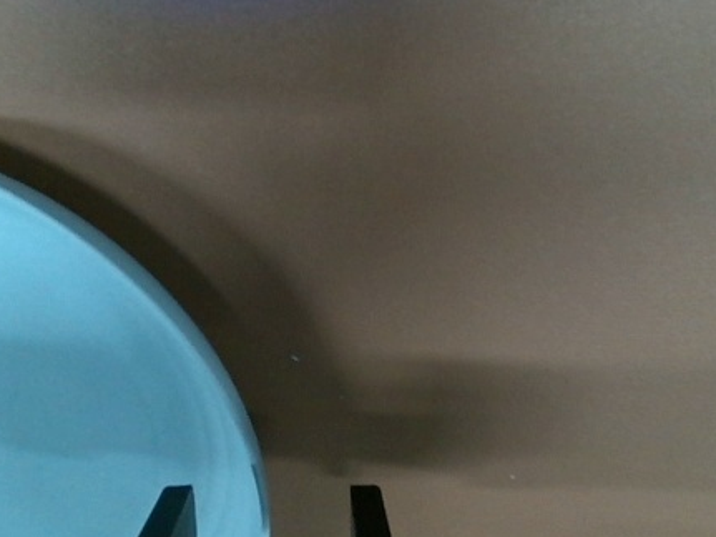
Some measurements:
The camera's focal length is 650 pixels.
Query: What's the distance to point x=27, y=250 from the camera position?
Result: ~0.157 meters
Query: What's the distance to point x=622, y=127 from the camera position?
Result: ~0.137 meters
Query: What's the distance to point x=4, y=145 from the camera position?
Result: ~0.155 meters
